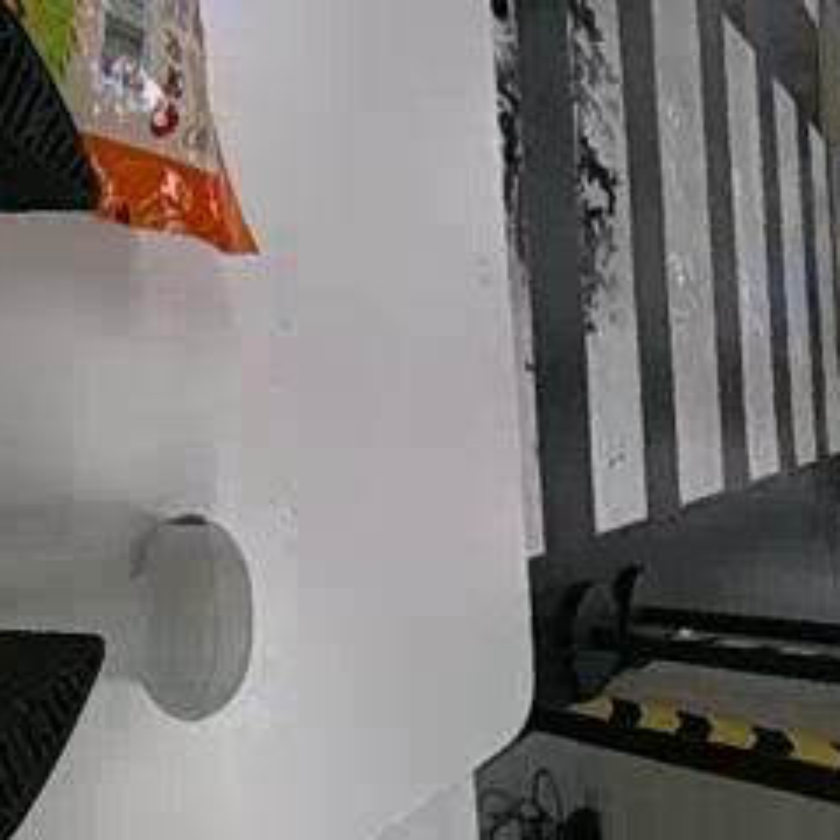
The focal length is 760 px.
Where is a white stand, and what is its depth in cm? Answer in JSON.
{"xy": [197, 617], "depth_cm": 23.6}
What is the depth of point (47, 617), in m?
0.27
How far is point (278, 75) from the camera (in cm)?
37.2
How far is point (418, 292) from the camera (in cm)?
45.0
